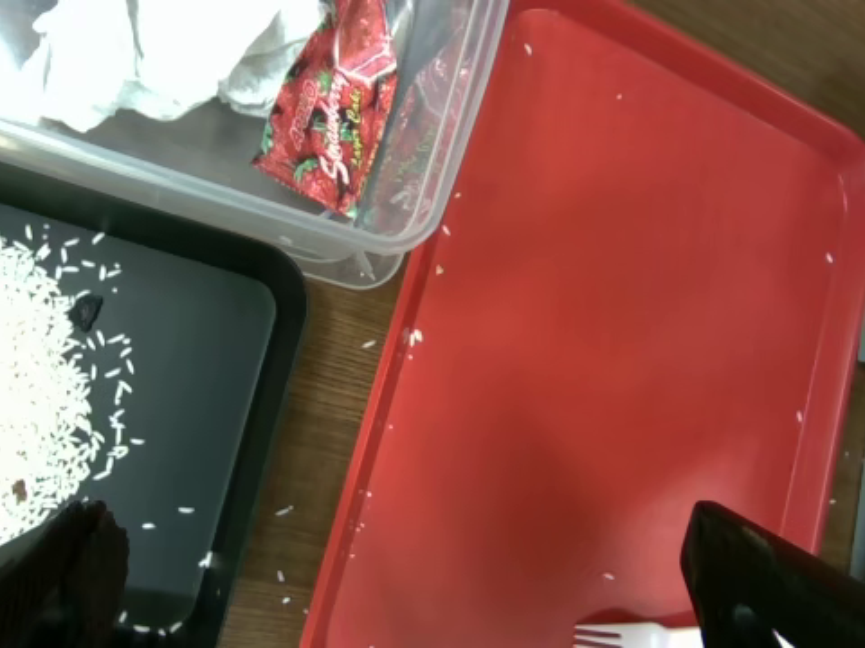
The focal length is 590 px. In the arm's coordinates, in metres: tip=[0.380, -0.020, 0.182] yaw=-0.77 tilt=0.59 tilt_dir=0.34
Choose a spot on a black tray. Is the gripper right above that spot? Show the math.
Black tray: at (209, 305)
Where the gripper would land: (287, 422)
Error right in the image ≈ -0.037 m
Error up in the image ≈ 0.055 m
Image right, in the arm's axes = (cos(yaw), sin(yaw)) = (cos(-0.77), sin(-0.77)) = (0.718, -0.696)
Image up, in the arm's axes = (-sin(yaw), cos(yaw)) = (0.696, 0.718)
Move = error right × image right + error up × image up = -0.037 × (0.718, -0.696) + 0.055 × (0.696, 0.718) = (0.012, 0.065) m
New position = tip + move = (0.380, -0.020) + (0.012, 0.065) = (0.392, 0.045) m
Distance to move = √(0.012² + 0.065²) = 0.066 m
Lined up (within 0.02 m)? 0.066 ≥ 0.02, so no
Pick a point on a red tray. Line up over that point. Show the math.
Red tray: at (633, 294)
Where the gripper would land: (287, 422)
Error right in the image ≈ 0.195 m
Error up in the image ≈ 0.071 m
Image right, in the arm's axes = (cos(yaw), sin(yaw)) = (cos(-0.77), sin(-0.77)) = (0.718, -0.696)
Image up, in the arm's axes = (-sin(yaw), cos(yaw)) = (0.696, 0.718)
Move = error right × image right + error up × image up = 0.195 × (0.718, -0.696) + 0.071 × (0.696, 0.718) = (0.189, -0.085) m
New position = tip + move = (0.380, -0.020) + (0.189, -0.085) = (0.569, -0.105) m
Distance to move = √(0.189² + (-0.085)²) = 0.207 m
Lined up before the move (within 0.02 m)? 0.207 ≥ 0.02, so no
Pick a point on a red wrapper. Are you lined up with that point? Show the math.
Red wrapper: at (334, 101)
Where the gripper would land: (287, 422)
Error right in the image ≈ 0.016 m
Error up in the image ≈ 0.151 m
Image right, in the arm's axes = (cos(yaw), sin(yaw)) = (cos(-0.77), sin(-0.77)) = (0.718, -0.696)
Image up, in the arm's axes = (-sin(yaw), cos(yaw)) = (0.696, 0.718)
Move = error right × image right + error up × image up = 0.016 × (0.718, -0.696) + 0.151 × (0.696, 0.718) = (0.117, 0.097) m
New position = tip + move = (0.380, -0.020) + (0.117, 0.097) = (0.497, 0.077) m
Distance to move = √(0.117² + 0.097²) = 0.152 m
Lined up (within 0.02 m)? 0.152 ≥ 0.02, so no
